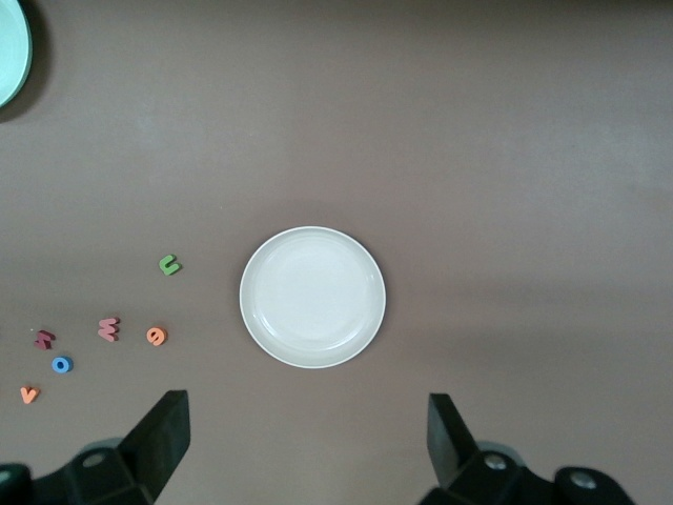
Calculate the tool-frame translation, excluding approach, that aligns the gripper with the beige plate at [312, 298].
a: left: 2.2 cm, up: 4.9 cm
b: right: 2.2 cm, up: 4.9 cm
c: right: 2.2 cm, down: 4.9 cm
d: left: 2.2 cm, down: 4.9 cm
d

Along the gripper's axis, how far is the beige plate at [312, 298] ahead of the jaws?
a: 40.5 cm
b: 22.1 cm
a

